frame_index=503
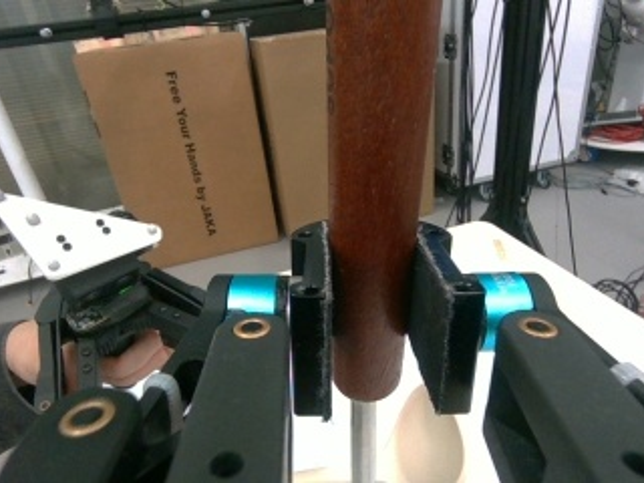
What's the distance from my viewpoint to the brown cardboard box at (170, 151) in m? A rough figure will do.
~1.8 m
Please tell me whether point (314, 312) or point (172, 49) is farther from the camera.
point (172, 49)
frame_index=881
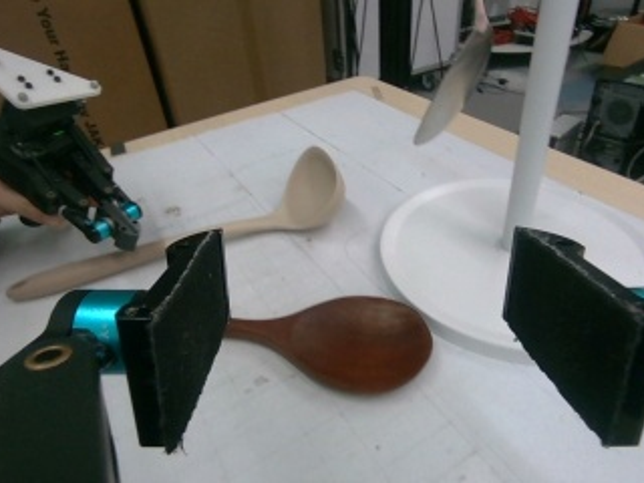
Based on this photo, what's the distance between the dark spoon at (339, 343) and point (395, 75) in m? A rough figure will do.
~1.4 m
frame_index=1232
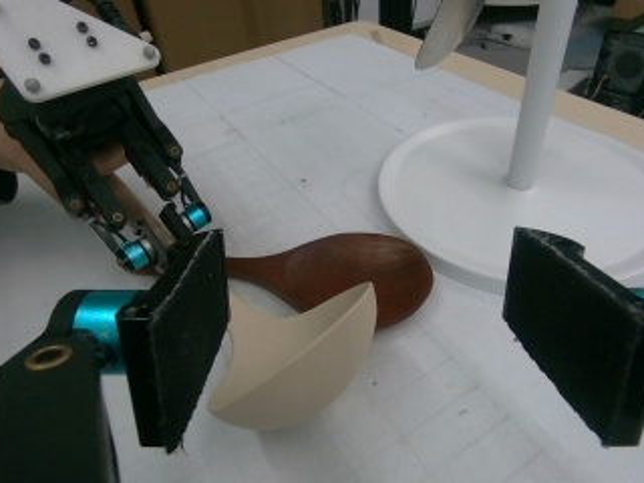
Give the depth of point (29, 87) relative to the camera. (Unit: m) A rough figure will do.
~0.2 m
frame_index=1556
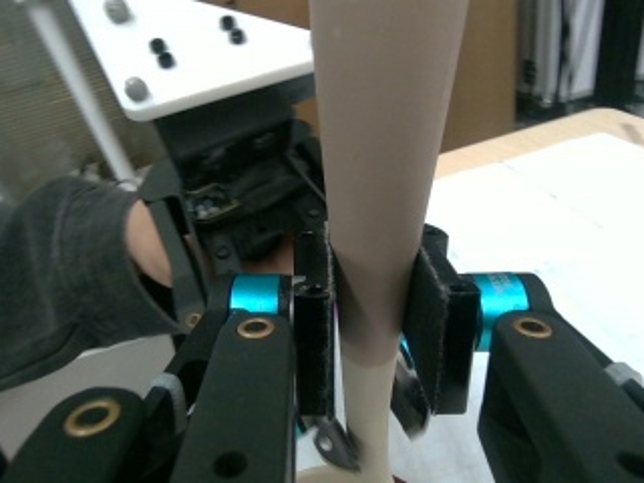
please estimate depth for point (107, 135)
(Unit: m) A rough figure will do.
~2.0 m
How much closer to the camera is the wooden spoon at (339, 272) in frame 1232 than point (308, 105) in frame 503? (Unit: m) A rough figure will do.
1.5 m
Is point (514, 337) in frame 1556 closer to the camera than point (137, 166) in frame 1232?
yes
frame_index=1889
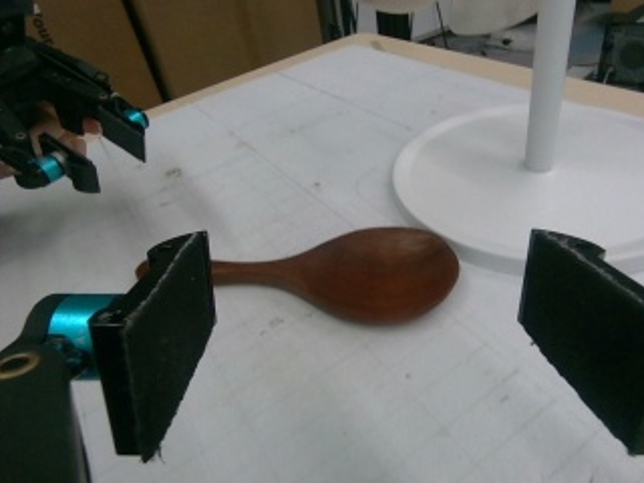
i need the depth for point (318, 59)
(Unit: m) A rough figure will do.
~0.6 m
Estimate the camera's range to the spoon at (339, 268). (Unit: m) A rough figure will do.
~0.3 m
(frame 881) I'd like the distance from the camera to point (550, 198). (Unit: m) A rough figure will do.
~0.4 m
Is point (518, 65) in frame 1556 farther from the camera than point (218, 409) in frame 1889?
yes
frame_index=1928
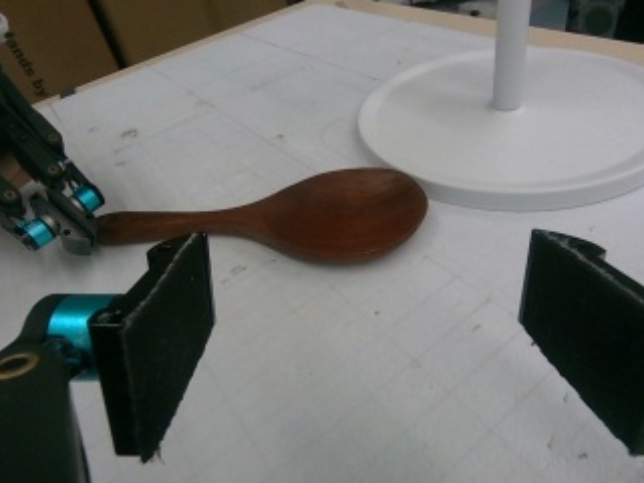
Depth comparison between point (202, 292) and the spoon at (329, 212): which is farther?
the spoon at (329, 212)
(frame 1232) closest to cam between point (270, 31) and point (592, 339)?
point (592, 339)
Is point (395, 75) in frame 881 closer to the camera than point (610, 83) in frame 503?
yes
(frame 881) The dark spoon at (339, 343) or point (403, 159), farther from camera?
point (403, 159)
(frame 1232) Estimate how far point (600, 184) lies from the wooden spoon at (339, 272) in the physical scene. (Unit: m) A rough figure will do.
~0.2 m
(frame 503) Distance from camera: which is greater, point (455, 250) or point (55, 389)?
point (455, 250)
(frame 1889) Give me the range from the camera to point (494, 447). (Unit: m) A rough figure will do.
~0.2 m
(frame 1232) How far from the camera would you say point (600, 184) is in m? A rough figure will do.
~0.3 m
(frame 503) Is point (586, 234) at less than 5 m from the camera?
yes
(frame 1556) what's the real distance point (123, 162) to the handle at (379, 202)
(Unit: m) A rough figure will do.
~2.3 m
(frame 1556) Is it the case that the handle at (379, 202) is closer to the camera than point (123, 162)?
yes
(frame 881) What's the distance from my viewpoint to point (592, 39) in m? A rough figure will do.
~2.7 m
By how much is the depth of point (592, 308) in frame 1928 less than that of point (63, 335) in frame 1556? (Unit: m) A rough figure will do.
0.2 m
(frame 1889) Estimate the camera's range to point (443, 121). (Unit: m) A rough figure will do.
~0.4 m
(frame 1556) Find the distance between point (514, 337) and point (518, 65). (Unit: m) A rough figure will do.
~2.2 m
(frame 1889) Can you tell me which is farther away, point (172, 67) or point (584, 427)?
point (172, 67)
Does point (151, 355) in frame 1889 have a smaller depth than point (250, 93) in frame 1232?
yes
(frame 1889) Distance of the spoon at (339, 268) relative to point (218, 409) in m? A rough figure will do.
~0.1 m
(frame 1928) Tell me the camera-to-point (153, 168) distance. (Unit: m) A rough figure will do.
~0.3 m
